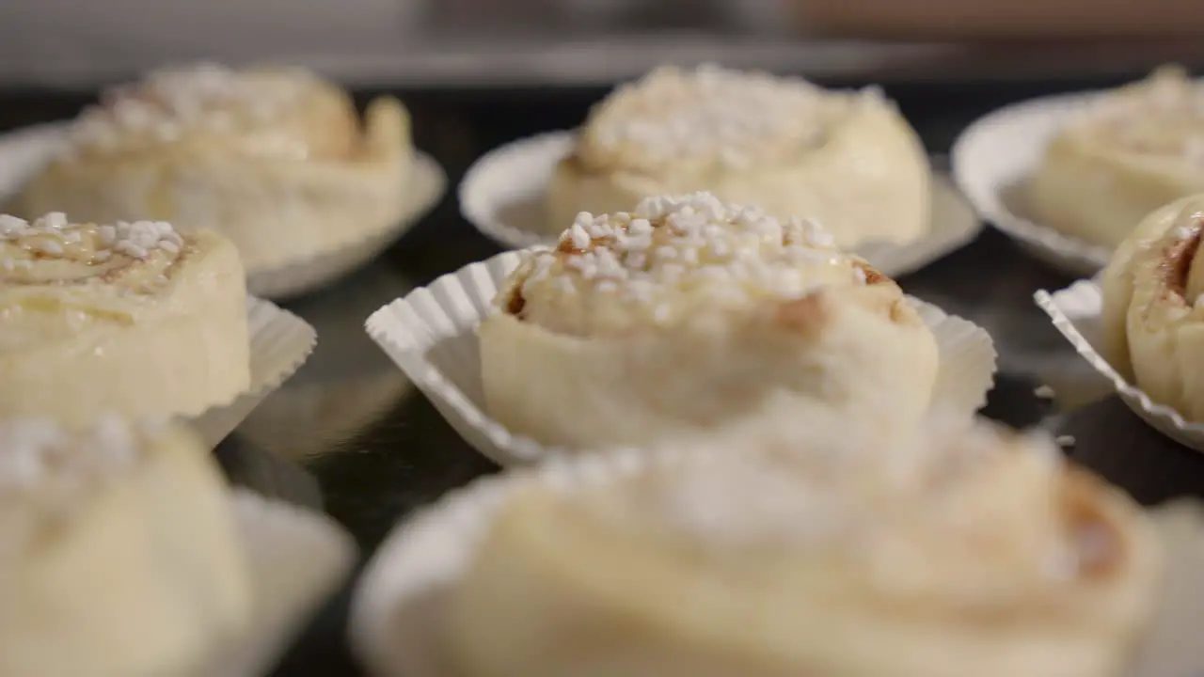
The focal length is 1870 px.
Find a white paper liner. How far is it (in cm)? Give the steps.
Location: (458, 358)
Edges: (371, 334), (992, 363)
Apparent span = sqrt((992 - 371)^2 + (363 - 334)^2) = 622 px
Actual span: about 10.8 cm
Depth = focal length * actual span / apparent span = 1870 * 10.8 / 622 = 32.5 cm
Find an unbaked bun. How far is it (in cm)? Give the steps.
Location: (696, 328)
Edges: (480, 335), (924, 324)
Apparent span = sqrt((924 - 480)^2 + (335 - 324)^2) = 444 px
Actual span: about 7.0 cm
Depth = focal length * actual span / apparent span = 1870 * 7.0 / 444 = 29.5 cm
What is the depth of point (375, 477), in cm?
31.0
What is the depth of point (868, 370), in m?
0.29
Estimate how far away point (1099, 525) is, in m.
0.23
